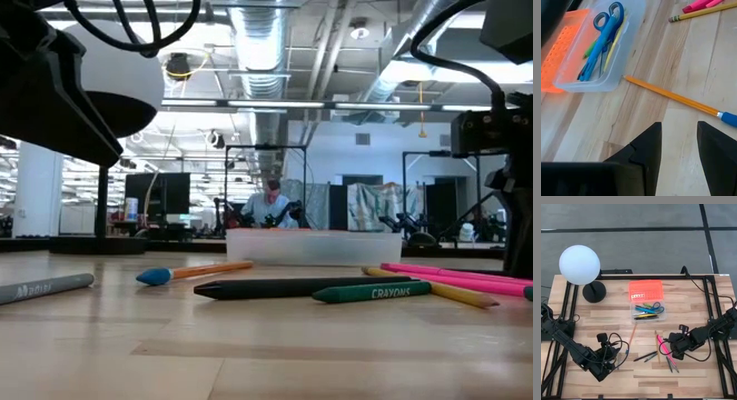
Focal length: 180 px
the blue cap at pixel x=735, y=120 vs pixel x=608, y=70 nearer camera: The blue cap at pixel x=735, y=120.
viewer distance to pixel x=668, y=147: 0.199 m.
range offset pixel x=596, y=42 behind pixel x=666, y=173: 0.156 m.
